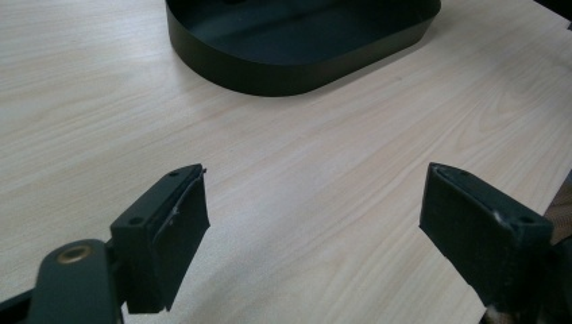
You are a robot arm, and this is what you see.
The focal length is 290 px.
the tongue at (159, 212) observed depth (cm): Not in this picture.
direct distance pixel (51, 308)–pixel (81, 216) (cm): 11.7
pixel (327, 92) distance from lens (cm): 23.3
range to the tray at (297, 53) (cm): 25.3
